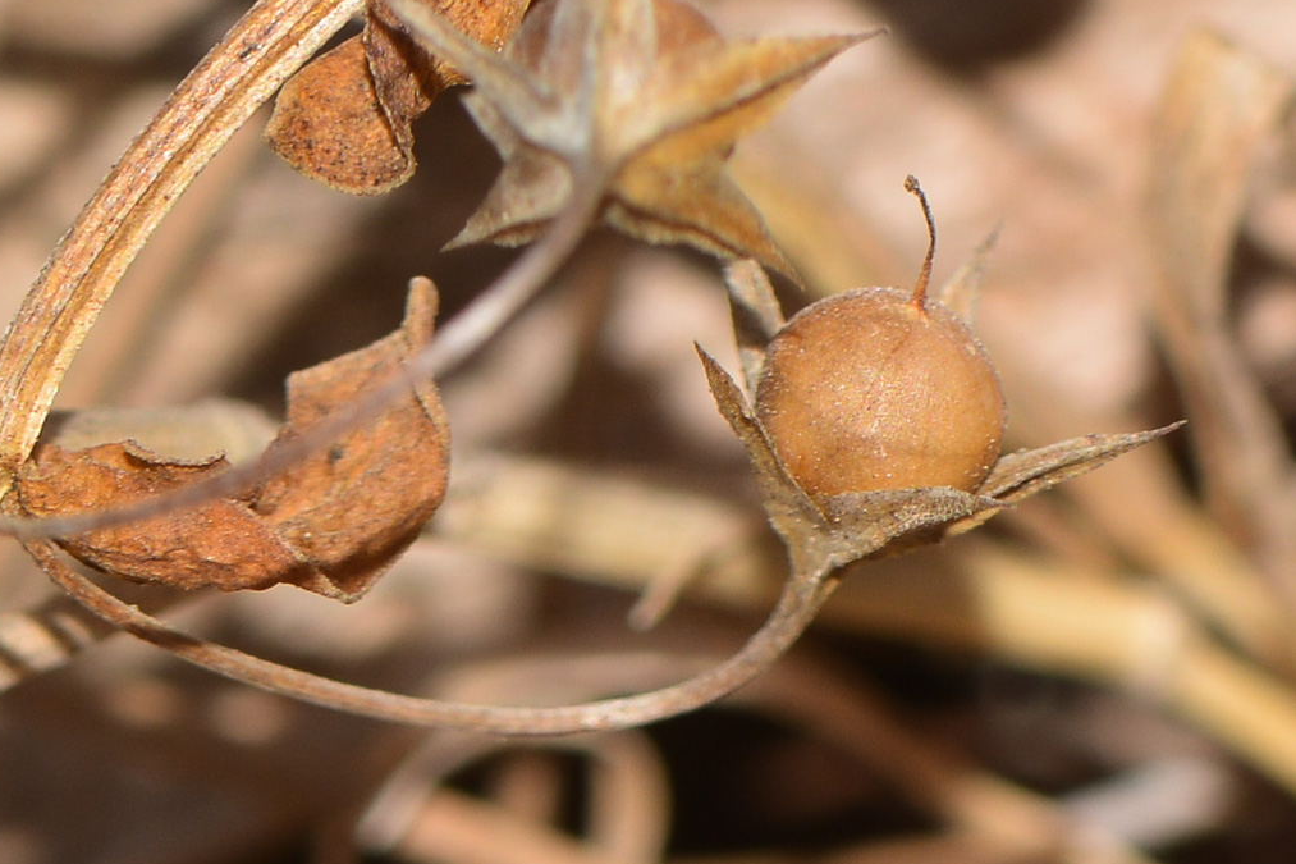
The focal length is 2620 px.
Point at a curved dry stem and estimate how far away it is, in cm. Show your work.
Pixel: (461, 714)
Edges: (35, 557), (763, 668)
Size in the image = √((763 - 35)² + (668 - 557)²) = 736 px
Physical size ≈ 1.3 cm
Depth = focal length · physical size / size in the image = 2620 · 1.3 / 736 = 4.6 cm
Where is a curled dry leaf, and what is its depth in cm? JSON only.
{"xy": [288, 508], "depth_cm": 4.5}
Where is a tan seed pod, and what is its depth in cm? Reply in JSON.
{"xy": [879, 394], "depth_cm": 4.4}
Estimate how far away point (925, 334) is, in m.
0.045
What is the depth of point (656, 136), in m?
0.040
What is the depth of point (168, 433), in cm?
5.2
